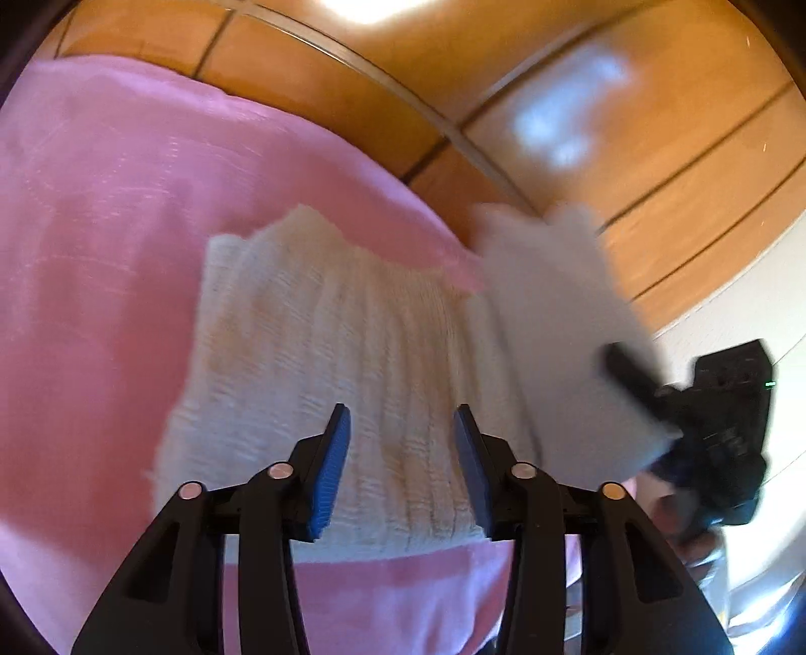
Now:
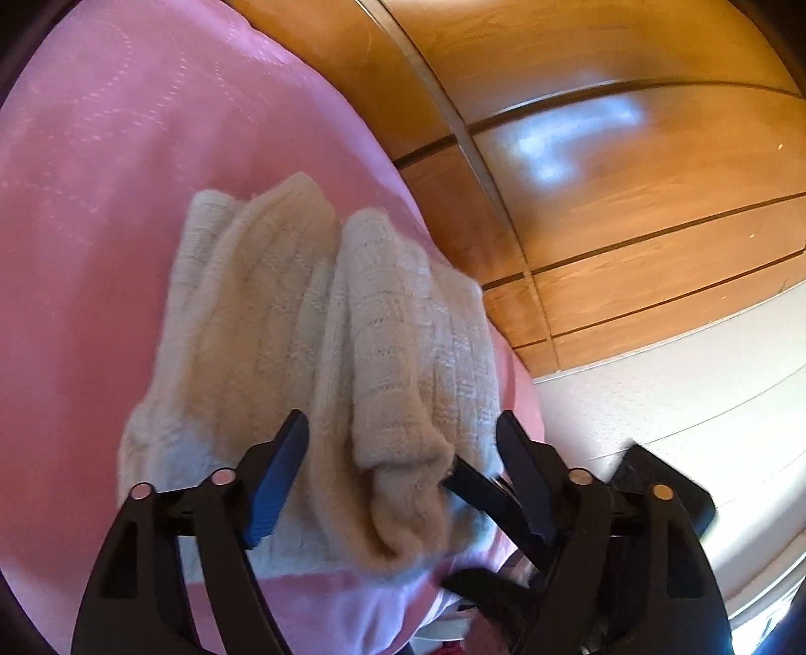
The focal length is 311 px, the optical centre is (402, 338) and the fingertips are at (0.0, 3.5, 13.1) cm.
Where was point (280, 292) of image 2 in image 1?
[294, 302]
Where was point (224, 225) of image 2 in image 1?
[235, 260]
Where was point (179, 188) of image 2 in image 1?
[194, 239]
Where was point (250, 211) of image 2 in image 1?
[255, 244]
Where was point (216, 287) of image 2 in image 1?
[230, 308]
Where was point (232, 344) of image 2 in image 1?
[256, 350]
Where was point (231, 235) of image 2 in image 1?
[240, 265]
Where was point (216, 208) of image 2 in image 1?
[227, 248]
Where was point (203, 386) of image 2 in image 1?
[226, 388]
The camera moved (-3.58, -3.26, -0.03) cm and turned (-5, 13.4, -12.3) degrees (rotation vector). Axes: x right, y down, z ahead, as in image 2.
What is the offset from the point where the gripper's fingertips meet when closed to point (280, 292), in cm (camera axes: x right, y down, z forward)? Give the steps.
Same point in image 1: (294, 302)
Lens distortion: small
Corrected for the turn = (294, 302) rotated by (5, -13.4, 12.3) degrees = (216, 234)
Shift in x = 216 - 280 = -64 px
Pixels from centre = 216 - 402 = -186 px
Depth = (focal length * move right - pixels from centre * move ahead) / shift = (311 * (-3.58) - (-186) * (-0.03)) / (-64) = (-1113.38 - 5.58) / (-64) = -1118.96 / (-64) = 17.5 cm
Right of the camera ~ -7.4 cm
Down from the camera ~ -2.7 cm
From the fingertips = (right, down, depth) - fingertips = (-7.4, -2.7, 17.5) - (0.0, 3.5, 13.1) = (-7.4, -6.2, 4.4) cm
Is that point where the fingertips would close? no
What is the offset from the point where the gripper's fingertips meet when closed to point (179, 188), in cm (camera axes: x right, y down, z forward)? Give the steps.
Same point in image 1: (194, 239)
Lens distortion: too large to triangulate
Estimated depth ~ 14.2 cm
Right of the camera ~ -14.2 cm
Down from the camera ~ -9.5 cm
From the fingertips = (right, down, depth) - fingertips = (-14.2, -9.5, 14.2) - (0.0, 3.5, 13.1) = (-14.2, -13.0, 1.1) cm
Is that point where the fingertips would close? no
